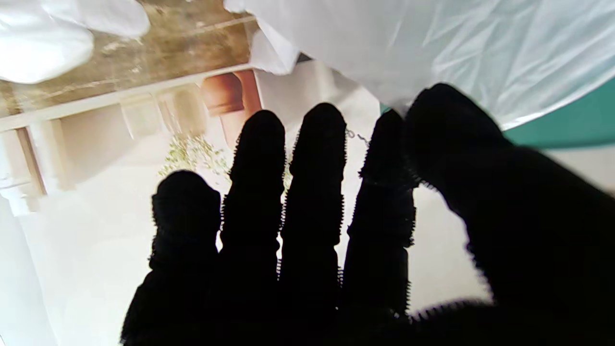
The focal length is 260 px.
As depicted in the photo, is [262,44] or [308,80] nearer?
[262,44]

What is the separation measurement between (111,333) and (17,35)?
0.69 metres

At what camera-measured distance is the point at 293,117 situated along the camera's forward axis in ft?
1.69

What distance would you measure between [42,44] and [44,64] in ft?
0.12

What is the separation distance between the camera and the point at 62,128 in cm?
53.3

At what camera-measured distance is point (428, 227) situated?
574mm

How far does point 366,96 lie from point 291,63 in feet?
1.01

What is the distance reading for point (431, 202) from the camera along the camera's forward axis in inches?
22.27

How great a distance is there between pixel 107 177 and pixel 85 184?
0.171 feet

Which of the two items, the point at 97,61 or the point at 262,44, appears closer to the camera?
the point at 262,44

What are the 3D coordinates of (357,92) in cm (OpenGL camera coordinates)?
(11.5, 15.6, -51.2)

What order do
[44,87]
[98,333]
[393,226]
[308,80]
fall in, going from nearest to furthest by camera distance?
[393,226] < [44,87] < [308,80] < [98,333]

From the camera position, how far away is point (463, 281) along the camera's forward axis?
0.58m

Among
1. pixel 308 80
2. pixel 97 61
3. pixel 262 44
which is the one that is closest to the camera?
pixel 262 44

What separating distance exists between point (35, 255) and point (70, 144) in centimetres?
27.5

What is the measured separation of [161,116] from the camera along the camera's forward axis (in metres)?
0.52

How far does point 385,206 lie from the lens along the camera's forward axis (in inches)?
3.92

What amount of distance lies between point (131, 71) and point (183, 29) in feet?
0.47

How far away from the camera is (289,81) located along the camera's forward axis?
50.0cm

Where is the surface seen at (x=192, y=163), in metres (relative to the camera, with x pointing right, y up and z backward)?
(-0.214, 0.017, -0.531)

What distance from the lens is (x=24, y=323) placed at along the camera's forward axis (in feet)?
1.98

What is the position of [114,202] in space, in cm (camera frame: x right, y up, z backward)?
(-38.9, -6.5, -55.3)

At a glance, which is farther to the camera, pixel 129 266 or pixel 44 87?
pixel 129 266
